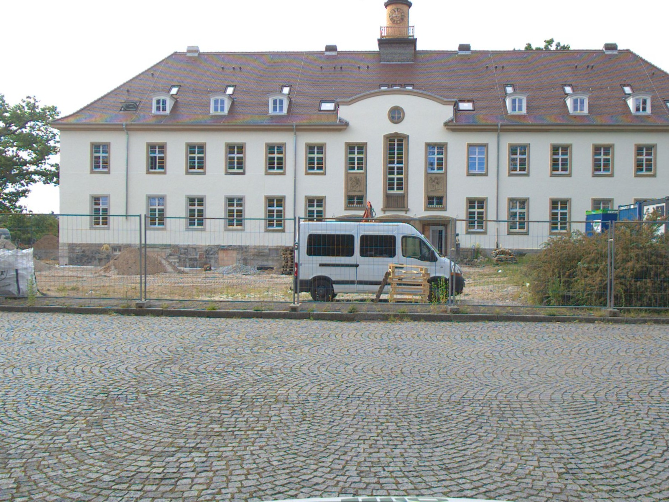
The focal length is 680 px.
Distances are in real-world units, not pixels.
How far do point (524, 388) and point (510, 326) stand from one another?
244 inches

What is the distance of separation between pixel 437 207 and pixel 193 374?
41981mm

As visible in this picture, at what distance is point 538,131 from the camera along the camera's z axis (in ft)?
157

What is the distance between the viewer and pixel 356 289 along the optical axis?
20.7m

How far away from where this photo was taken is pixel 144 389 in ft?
23.3

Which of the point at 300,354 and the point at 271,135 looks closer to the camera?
the point at 300,354

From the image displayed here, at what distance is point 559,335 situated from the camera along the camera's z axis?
1119cm

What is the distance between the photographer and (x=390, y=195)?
49.1 m

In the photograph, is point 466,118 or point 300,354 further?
point 466,118

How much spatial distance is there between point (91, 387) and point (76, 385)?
199 millimetres

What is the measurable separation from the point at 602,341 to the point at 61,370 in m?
7.75

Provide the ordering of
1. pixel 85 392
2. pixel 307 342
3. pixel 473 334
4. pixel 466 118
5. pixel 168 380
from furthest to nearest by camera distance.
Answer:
pixel 466 118 → pixel 473 334 → pixel 307 342 → pixel 168 380 → pixel 85 392

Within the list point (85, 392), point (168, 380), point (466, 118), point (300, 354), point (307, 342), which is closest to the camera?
point (85, 392)

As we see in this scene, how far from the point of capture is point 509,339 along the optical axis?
1084 centimetres

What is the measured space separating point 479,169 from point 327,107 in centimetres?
1224

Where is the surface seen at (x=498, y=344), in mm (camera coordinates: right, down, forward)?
(2530, 1375, 10321)

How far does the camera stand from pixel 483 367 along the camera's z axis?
850 centimetres

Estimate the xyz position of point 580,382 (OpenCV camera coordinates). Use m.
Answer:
(2.73, 1.39, 7.39)

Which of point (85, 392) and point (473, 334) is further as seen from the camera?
point (473, 334)

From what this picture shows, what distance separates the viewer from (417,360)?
29.2 ft

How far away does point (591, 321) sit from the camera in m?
14.3

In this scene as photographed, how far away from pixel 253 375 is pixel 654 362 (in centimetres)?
516

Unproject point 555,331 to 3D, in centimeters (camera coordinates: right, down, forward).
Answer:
(400, 138, 1205)
